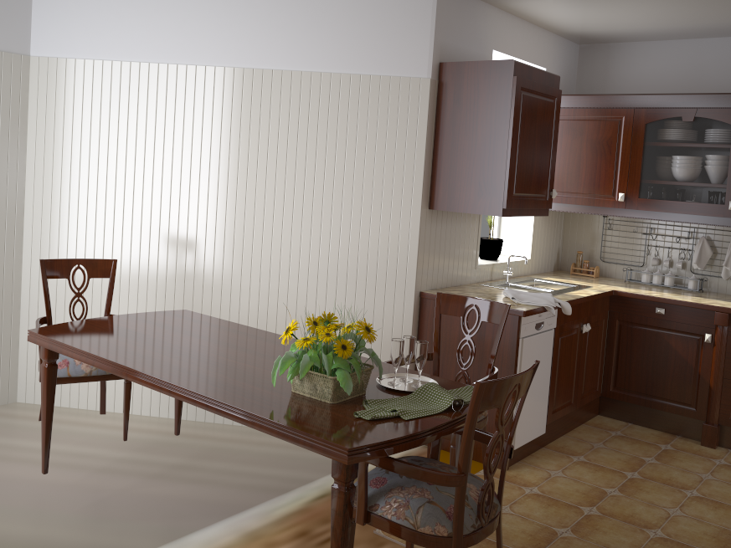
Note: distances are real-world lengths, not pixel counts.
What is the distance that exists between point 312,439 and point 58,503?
1718mm

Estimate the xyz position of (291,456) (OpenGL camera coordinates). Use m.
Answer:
(-0.37, -0.91, -3.77)

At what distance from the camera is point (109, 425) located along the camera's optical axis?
4.01 m

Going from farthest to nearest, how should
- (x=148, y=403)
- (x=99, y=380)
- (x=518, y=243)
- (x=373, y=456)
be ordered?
(x=518, y=243) → (x=148, y=403) → (x=99, y=380) → (x=373, y=456)

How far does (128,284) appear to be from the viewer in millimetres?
4107

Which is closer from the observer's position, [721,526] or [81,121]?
[721,526]

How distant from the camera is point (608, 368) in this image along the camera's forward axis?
4.68 metres

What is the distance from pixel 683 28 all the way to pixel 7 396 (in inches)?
179

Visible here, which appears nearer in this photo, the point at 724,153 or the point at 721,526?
the point at 721,526

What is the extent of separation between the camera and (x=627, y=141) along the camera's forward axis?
4.60 m

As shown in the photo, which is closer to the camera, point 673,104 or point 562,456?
point 562,456

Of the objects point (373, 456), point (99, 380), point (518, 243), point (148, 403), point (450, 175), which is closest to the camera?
point (373, 456)

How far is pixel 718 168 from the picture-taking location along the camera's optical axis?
4.30 metres

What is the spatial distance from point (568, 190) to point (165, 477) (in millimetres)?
3046

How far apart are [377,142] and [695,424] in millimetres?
2496

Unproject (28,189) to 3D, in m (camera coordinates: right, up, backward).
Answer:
(-1.88, 0.47, -4.10)

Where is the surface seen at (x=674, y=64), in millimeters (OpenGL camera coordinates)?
(2050, 1393, -4827)

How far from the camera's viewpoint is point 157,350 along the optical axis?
2627 millimetres

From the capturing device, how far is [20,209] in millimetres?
4101

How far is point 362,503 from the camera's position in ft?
6.80

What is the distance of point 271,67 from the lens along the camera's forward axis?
3881 millimetres

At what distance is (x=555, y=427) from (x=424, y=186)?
1.55 metres

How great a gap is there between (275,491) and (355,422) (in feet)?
4.89
